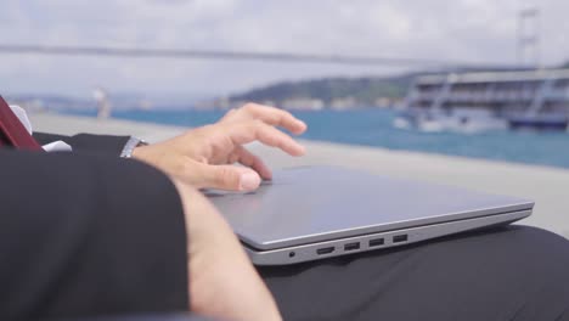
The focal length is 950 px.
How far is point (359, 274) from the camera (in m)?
0.708
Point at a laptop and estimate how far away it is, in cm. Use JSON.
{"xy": [351, 213], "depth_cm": 74.1}
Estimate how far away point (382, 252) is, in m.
0.731
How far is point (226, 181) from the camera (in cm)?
79.8
